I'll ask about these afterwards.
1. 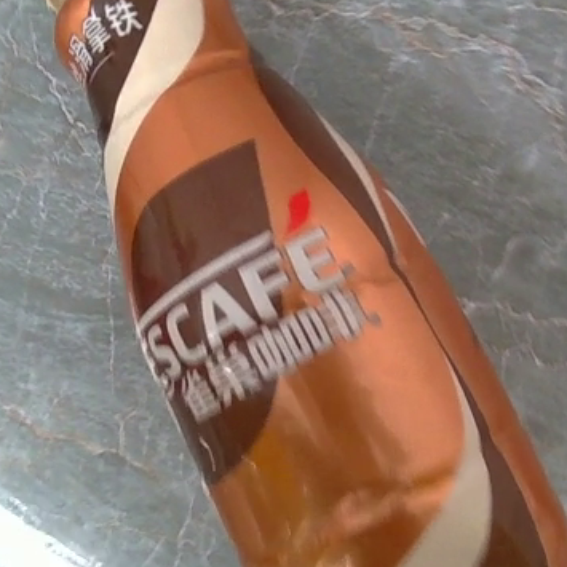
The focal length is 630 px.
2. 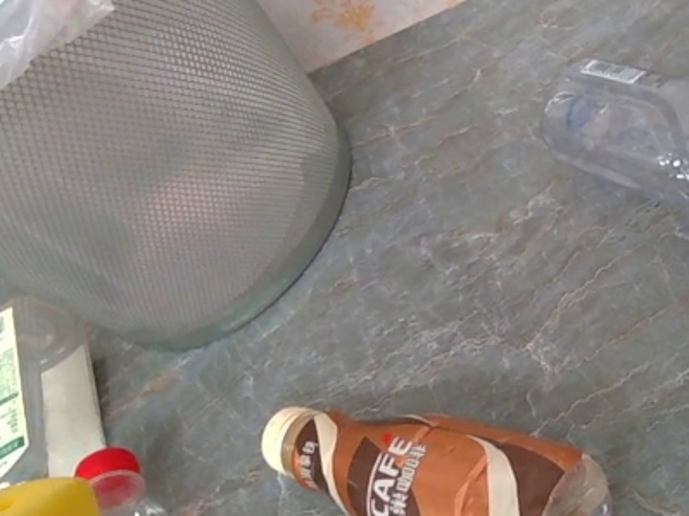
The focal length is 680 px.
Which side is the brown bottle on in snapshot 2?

Right

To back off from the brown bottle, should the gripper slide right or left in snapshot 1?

Left

